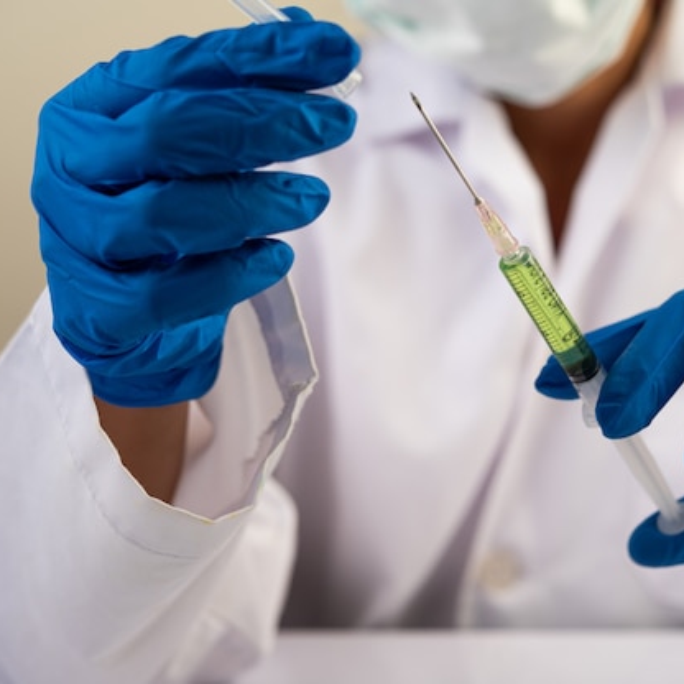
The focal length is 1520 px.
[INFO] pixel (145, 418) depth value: 57.2 centimetres.
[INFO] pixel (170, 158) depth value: 45.9 centimetres.
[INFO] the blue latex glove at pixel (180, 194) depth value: 46.3 centimetres.
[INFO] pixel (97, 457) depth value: 51.1 centimetres.
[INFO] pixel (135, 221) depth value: 46.0 centimetres.
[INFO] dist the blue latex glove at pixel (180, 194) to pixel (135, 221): 1.6 centimetres.
